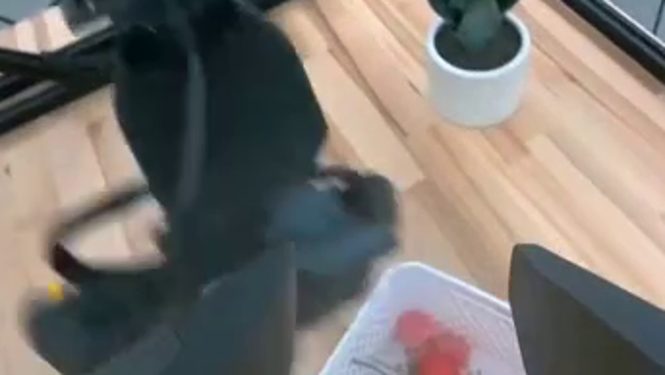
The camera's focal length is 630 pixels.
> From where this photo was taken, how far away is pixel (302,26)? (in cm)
73.1 cm
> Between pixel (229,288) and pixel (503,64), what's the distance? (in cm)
51.7 cm
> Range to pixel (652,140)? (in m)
0.574 m
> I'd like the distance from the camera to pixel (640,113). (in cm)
59.2 cm
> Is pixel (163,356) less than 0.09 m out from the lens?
yes
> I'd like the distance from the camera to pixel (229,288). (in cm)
8.7 cm
